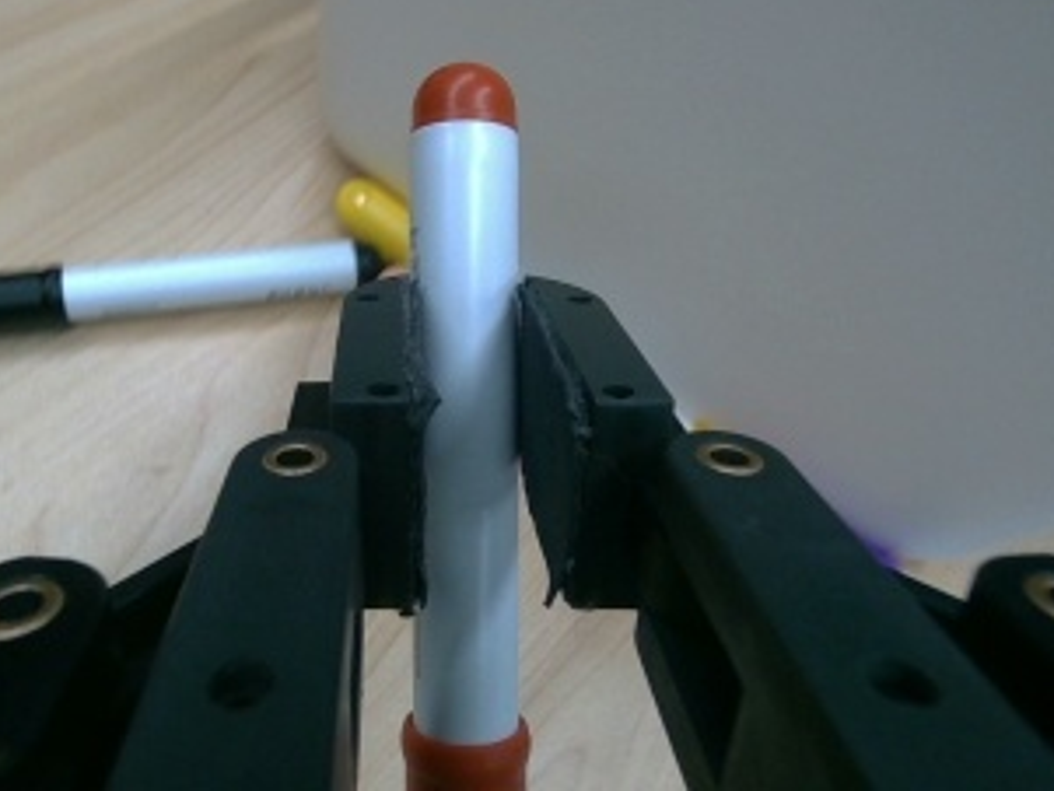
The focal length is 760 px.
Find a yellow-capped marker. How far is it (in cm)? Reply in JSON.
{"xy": [372, 208], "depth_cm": 23.3}
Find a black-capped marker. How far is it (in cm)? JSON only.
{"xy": [61, 295], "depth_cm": 20.1}
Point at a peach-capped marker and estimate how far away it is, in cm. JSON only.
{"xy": [463, 729], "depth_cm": 11.3}
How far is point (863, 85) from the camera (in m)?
0.128
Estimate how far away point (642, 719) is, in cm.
18.1
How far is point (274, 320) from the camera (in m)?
0.225
